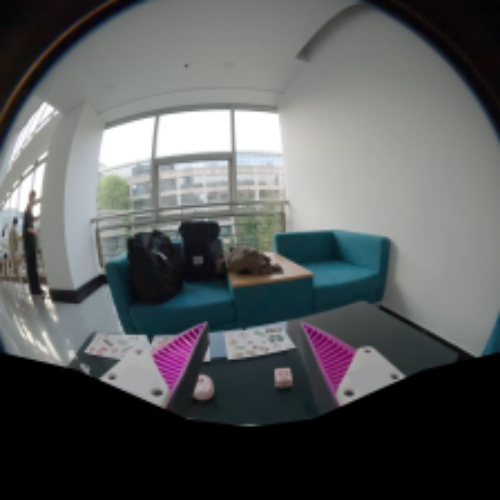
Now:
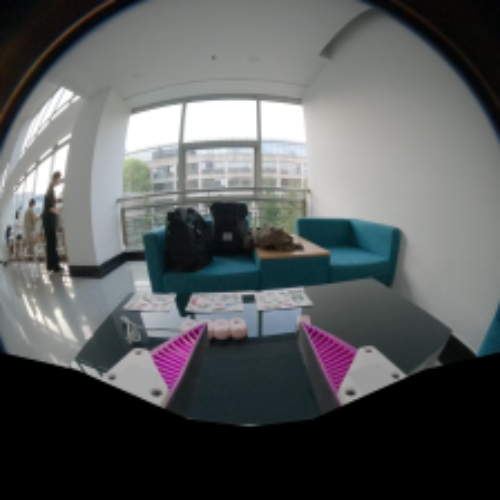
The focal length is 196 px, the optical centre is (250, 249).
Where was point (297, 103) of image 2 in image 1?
[273, 111]
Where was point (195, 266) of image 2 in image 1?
[162, 297]
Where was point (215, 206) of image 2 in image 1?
[184, 226]
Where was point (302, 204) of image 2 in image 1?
[281, 216]
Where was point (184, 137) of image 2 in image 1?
[156, 152]
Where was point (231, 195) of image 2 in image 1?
[207, 211]
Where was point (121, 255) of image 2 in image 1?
[98, 277]
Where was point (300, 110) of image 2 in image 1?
[275, 118]
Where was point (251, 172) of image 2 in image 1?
[227, 186]
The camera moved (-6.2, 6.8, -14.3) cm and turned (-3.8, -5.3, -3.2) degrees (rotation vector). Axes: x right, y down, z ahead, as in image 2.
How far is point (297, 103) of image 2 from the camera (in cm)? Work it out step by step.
Same point in image 1: (273, 111)
Lens distortion: too large to triangulate
Depth by eye ≈ 276.3 cm
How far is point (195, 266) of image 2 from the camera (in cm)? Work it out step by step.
Same point in image 1: (162, 297)
Lens distortion: too large to triangulate
Depth by eye ≈ 116.5 cm
